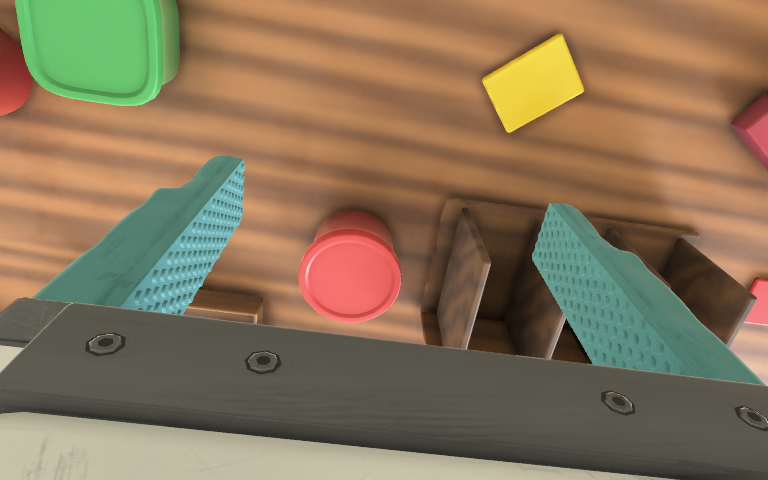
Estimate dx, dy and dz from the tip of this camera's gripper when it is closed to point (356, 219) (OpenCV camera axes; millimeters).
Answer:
(-25, -5, 193)

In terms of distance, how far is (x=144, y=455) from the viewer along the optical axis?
52 millimetres

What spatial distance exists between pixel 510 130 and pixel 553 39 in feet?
0.215

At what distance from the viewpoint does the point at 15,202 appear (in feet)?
1.281

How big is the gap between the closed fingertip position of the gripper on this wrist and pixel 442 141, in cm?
20.1

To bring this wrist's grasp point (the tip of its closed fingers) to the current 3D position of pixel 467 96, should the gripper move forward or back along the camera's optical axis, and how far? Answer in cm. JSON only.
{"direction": "forward", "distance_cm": 17.2}

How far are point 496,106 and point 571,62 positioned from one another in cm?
5.7

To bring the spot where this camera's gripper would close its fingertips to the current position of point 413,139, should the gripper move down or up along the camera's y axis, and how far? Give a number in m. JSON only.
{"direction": "up", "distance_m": 0.064}

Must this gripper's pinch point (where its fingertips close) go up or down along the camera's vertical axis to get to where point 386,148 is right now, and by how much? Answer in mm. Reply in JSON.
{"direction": "up", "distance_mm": 58}

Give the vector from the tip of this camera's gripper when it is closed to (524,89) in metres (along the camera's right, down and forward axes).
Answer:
(0.095, -0.095, 0.166)

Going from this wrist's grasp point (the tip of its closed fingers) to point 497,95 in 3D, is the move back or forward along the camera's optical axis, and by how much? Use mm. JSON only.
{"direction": "forward", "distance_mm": 167}

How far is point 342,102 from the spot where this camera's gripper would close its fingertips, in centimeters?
19.7

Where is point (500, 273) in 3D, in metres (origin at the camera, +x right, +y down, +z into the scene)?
(0.097, 0.028, 0.415)

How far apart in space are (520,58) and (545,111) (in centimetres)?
4.2

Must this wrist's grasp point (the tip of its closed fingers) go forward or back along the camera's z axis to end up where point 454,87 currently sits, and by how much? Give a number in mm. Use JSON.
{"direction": "forward", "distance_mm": 169}

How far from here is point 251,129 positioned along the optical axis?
1.203 ft

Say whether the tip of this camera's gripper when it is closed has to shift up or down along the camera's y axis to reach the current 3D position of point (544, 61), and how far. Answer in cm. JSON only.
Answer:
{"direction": "up", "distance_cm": 11.1}

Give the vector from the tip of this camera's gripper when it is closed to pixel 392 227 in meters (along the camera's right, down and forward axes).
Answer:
(0.003, 0.001, 0.217)

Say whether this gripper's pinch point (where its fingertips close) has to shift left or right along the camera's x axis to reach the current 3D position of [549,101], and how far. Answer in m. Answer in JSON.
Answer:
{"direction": "right", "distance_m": 0.113}

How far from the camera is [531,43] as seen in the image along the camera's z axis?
0.342 m
